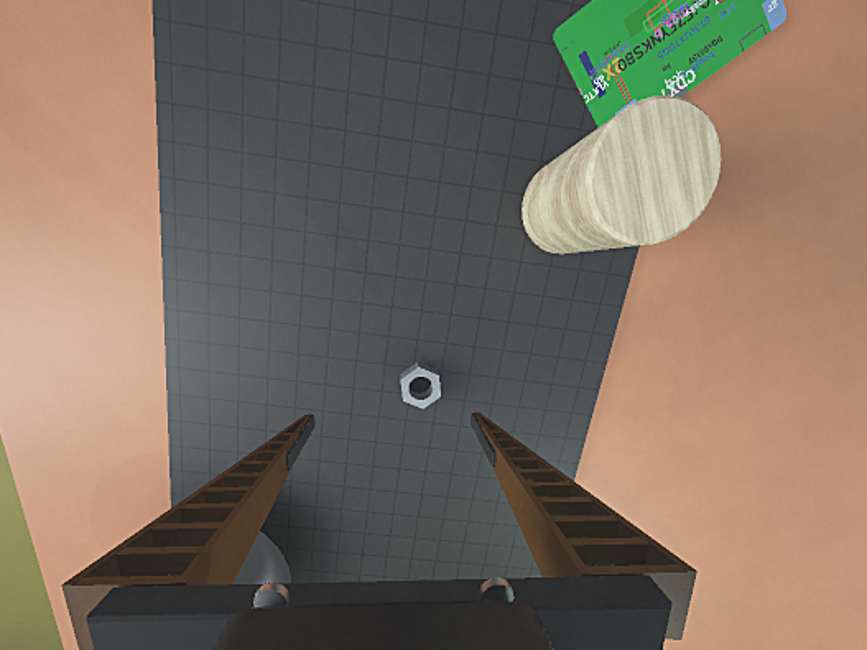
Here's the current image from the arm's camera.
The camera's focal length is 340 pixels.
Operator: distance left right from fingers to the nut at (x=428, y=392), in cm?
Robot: Right 2 centimeters.
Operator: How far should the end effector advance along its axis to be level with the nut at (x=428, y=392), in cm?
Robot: 4 centimeters.
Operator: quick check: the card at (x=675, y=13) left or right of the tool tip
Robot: Right.
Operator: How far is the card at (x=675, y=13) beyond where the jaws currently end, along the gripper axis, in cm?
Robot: 4 centimeters.
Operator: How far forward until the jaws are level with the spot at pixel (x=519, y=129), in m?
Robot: 0.04 meters.
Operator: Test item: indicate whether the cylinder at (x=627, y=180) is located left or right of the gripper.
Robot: Right.
